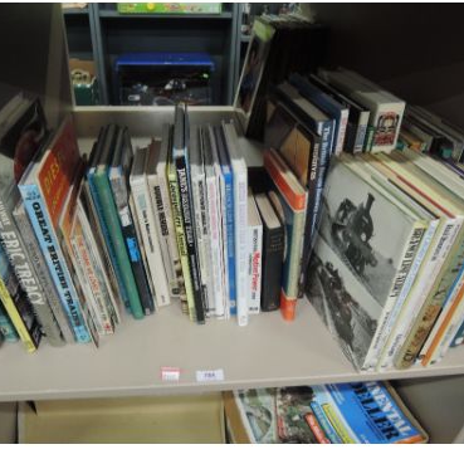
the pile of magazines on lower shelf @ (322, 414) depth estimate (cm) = 82
